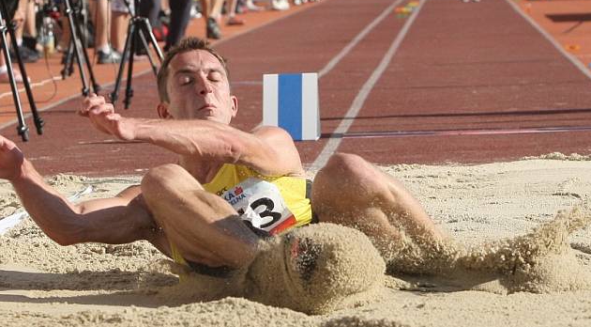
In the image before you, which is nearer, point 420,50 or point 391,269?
point 391,269

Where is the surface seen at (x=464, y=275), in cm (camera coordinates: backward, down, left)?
(-913, 37, -55)

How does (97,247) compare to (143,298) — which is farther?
(97,247)

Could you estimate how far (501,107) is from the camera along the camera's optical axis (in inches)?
792

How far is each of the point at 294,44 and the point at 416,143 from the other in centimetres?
1799

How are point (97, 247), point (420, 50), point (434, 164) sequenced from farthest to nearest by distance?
point (420, 50), point (434, 164), point (97, 247)

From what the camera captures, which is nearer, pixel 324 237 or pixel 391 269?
pixel 324 237

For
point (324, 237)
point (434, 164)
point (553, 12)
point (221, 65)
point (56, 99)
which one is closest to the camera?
point (324, 237)

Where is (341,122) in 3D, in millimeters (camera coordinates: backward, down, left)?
(-18922, -276, -314)

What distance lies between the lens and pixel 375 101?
21.6 meters

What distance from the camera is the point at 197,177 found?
9155 mm

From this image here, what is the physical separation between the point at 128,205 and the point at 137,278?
1.56 feet

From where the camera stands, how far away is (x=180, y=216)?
8585mm

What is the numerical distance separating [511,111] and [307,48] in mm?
13768

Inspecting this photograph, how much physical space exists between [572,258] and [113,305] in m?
1.49

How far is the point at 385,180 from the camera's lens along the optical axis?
8798mm

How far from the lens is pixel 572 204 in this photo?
12.0 m

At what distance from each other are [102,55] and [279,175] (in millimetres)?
19904

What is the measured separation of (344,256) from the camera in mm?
7959

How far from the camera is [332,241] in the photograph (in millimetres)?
7873

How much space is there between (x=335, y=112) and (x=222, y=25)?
74.4ft

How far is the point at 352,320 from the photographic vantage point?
766 centimetres

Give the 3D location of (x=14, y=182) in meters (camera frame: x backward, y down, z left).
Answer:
(-9.40, 0.06, 0.95)
